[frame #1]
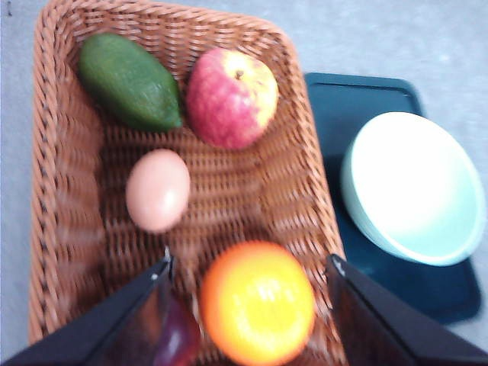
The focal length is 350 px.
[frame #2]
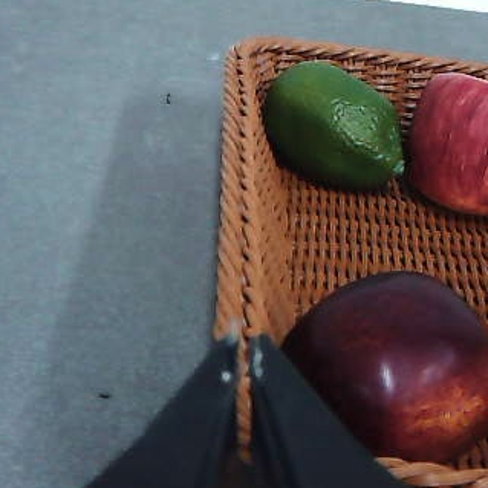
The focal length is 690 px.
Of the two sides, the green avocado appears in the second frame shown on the right.
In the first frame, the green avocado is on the left.
